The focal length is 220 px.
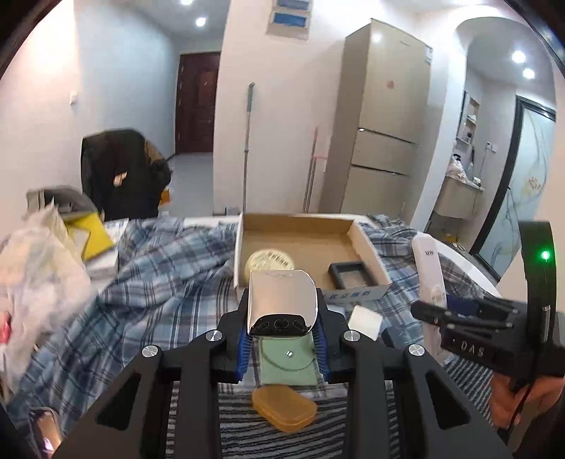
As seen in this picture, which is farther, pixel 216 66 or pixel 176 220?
pixel 216 66

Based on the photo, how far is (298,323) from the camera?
8.9cm

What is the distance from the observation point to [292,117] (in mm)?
1513

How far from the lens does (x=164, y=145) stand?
3231 millimetres

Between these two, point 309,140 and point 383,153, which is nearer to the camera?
point 383,153

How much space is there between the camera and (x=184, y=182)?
8.573 feet

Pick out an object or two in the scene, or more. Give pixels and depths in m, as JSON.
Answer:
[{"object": "shiny silver gadget", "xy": [281, 300], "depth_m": 0.095}, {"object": "green pouch", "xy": [288, 360], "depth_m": 0.217}]

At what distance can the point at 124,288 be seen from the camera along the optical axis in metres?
0.231

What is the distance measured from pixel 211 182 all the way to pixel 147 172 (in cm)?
154.2

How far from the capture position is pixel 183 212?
1.962m

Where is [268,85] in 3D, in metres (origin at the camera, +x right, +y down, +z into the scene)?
(-0.102, -1.158, 1.354)

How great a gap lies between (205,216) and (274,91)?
125.9 cm

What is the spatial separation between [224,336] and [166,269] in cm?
28.0

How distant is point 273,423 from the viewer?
0.452ft

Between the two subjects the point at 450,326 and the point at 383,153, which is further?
the point at 383,153

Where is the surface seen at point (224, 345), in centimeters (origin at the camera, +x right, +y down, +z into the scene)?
(-2.3, 4.2, 7.6)

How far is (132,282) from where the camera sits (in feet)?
0.831

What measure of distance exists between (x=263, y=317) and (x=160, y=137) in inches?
155.50
